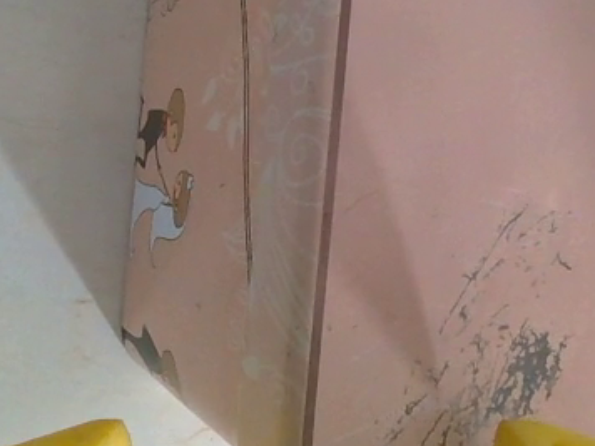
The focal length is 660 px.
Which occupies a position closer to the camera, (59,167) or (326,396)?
(326,396)

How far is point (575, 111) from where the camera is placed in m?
0.105

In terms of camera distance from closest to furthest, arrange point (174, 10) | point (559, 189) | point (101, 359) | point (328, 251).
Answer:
point (328, 251)
point (559, 189)
point (174, 10)
point (101, 359)

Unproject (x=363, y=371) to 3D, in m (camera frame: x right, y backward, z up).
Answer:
(0.008, -0.084, -0.019)

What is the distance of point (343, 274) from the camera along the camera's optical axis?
0.082 meters

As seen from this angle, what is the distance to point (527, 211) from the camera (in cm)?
10.0

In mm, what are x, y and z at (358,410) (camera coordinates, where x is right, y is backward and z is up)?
(8, -84, -24)

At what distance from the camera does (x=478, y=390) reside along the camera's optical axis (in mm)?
95

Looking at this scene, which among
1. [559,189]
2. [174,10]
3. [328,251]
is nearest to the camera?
[328,251]

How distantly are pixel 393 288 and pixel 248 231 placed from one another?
2.3cm

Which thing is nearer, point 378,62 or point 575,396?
point 378,62

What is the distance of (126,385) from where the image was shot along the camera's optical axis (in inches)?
6.20

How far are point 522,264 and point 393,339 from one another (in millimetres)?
27

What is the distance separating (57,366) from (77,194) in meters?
0.039

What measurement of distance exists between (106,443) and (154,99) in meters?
0.079

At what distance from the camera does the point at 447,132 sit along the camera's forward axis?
9.1cm

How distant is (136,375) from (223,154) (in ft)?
0.247

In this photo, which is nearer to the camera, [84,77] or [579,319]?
[579,319]

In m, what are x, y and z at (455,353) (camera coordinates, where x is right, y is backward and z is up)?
(0.022, -0.093, -0.018)

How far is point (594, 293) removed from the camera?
0.359ft

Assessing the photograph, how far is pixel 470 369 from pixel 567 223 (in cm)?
3.0

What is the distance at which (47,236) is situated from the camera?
0.480ft

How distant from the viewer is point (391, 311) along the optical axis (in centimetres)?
8.6
